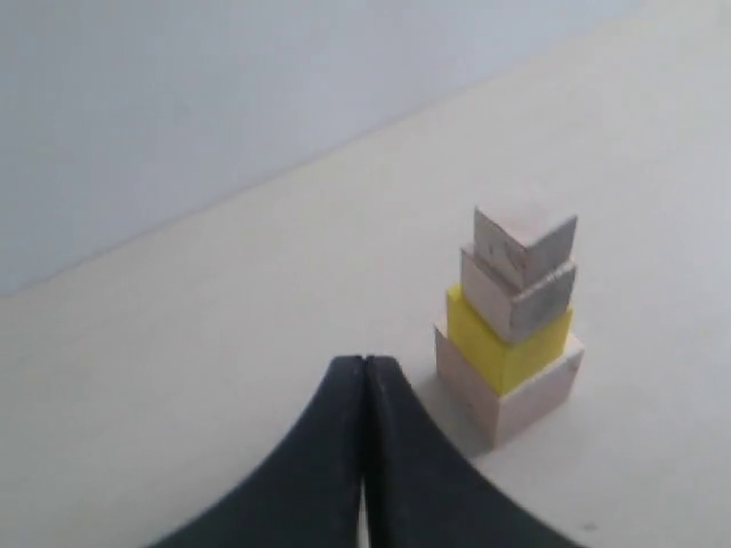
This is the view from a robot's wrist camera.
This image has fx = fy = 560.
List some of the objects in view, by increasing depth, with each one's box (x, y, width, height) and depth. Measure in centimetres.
- light wooden block: [474, 201, 103, 88]; 29.7 cm
- light wooden block: [460, 245, 117, 100]; 33.5 cm
- yellow block: [448, 284, 124, 111]; 36.9 cm
- light wooden block: [435, 324, 149, 122]; 42.2 cm

